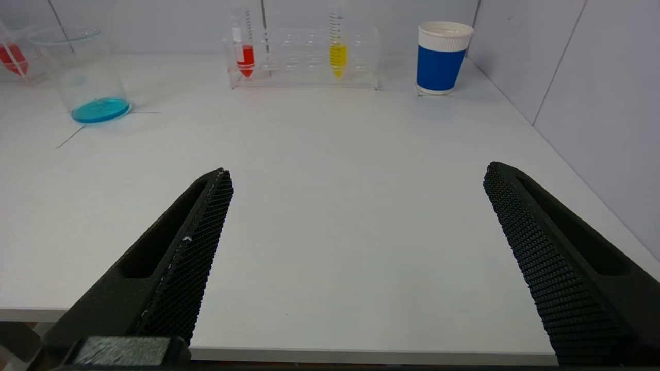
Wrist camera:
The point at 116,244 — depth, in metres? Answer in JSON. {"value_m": 0.281}
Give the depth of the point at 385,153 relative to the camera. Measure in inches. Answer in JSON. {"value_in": 15.4}
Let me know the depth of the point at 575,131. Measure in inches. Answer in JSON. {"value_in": 14.5}
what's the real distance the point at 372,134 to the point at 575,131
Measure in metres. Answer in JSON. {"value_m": 0.226}
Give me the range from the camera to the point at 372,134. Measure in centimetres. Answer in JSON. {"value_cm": 42.6}
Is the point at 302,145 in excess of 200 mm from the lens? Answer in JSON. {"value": true}
